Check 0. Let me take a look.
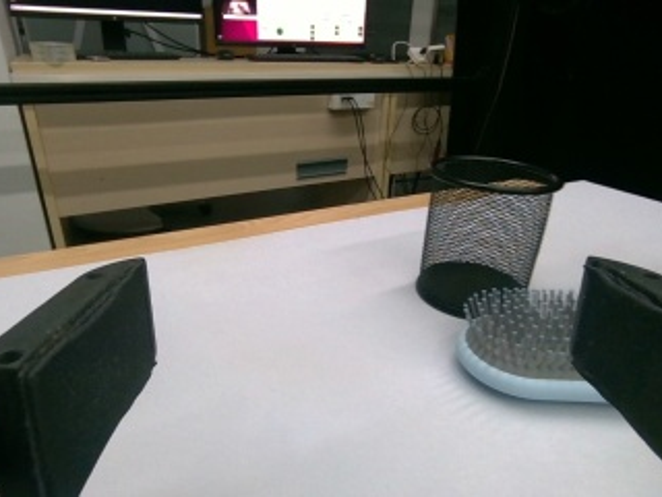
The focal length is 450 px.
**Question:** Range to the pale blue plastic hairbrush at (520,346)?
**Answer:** 26 centimetres

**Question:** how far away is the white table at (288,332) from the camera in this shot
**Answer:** 30 centimetres

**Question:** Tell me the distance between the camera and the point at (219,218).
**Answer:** 217 centimetres

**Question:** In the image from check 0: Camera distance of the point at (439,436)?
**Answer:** 22 centimetres

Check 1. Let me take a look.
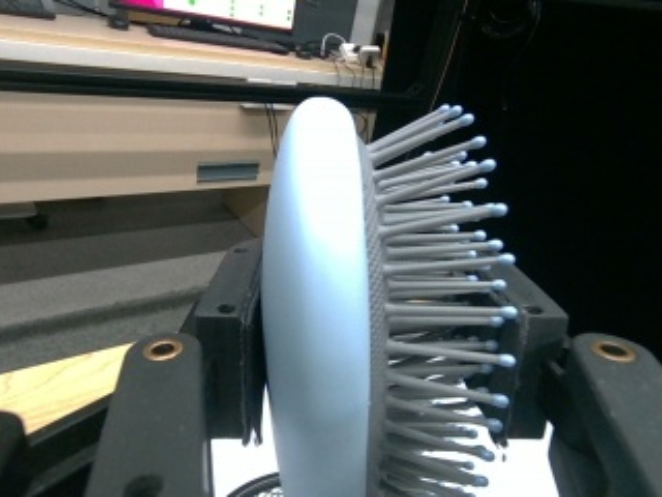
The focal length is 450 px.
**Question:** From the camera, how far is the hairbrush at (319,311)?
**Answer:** 7 centimetres

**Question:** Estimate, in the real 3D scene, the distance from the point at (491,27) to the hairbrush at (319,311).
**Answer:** 143 centimetres

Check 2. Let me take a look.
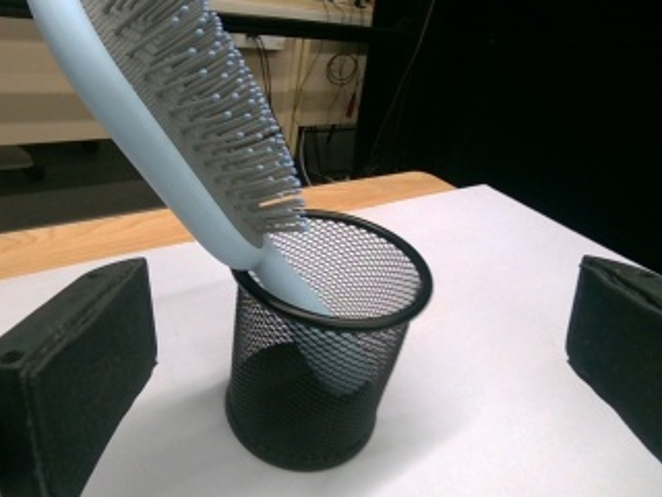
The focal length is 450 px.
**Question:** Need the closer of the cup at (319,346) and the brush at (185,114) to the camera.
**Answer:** the brush

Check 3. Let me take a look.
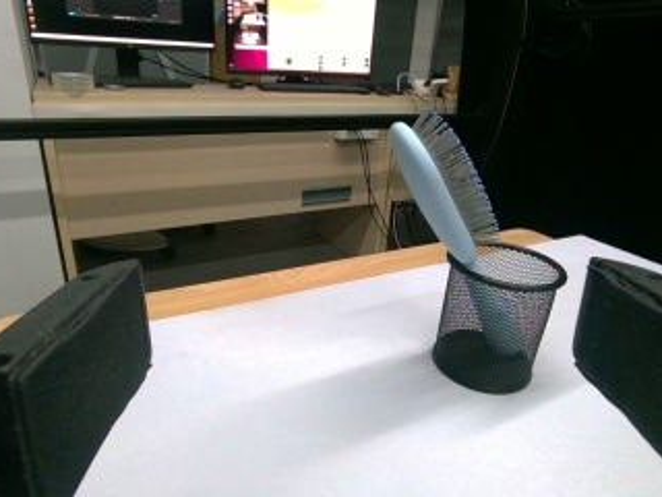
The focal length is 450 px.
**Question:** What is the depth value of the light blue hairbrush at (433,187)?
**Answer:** 29 centimetres

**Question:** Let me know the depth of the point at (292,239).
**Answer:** 227 centimetres

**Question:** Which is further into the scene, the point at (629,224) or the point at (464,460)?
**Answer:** the point at (629,224)

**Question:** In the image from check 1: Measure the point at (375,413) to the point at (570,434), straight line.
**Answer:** 3 centimetres

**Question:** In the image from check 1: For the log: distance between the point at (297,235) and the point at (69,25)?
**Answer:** 145 centimetres

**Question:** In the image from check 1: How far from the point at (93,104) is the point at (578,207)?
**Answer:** 128 centimetres

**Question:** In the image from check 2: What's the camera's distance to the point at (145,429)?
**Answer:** 22 centimetres

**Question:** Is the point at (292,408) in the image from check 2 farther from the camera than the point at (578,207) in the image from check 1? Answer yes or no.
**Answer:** no

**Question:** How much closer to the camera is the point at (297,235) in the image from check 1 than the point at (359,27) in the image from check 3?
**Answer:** 176 centimetres

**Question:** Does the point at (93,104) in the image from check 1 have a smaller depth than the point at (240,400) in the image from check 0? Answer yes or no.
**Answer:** no

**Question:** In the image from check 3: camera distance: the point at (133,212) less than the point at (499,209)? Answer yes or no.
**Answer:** yes

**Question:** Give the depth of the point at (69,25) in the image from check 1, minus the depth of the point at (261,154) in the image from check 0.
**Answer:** -35 centimetres

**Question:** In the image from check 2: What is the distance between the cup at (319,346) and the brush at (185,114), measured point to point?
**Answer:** 10 centimetres

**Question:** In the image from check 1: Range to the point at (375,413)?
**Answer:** 7 centimetres

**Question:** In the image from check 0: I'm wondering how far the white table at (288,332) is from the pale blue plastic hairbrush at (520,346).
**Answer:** 14 centimetres

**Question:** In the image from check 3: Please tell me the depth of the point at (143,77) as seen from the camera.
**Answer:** 161 centimetres

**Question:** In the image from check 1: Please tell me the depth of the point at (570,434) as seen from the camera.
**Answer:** 7 centimetres

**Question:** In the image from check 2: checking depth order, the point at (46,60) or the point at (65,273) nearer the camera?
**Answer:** the point at (65,273)

